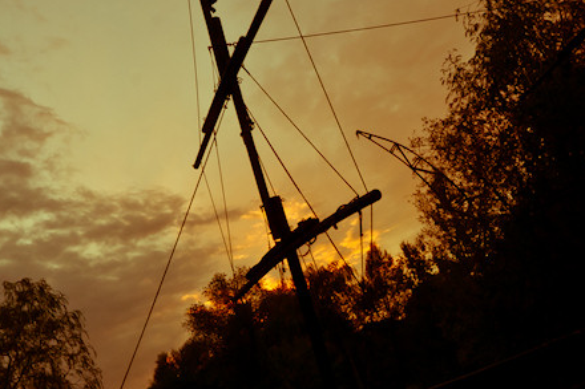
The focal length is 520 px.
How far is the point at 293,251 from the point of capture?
10987 mm

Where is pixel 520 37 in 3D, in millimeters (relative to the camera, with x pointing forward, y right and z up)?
(15951, 7056, 4783)

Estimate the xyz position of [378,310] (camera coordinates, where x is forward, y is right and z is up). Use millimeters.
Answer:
(29219, 5006, -6678)

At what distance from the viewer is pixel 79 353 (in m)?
19.2

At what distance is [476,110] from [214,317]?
35.8 meters

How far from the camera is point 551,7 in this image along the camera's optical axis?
16361 millimetres

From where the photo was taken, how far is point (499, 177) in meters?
15.5

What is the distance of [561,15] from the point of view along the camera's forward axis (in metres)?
16.3

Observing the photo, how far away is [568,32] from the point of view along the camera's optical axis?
624 inches

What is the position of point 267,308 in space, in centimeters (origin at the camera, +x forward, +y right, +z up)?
(4521, -191, -996)

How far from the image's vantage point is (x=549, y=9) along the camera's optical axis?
1636 cm

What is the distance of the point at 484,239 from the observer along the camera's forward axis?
14.9 metres

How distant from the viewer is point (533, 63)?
15.5m
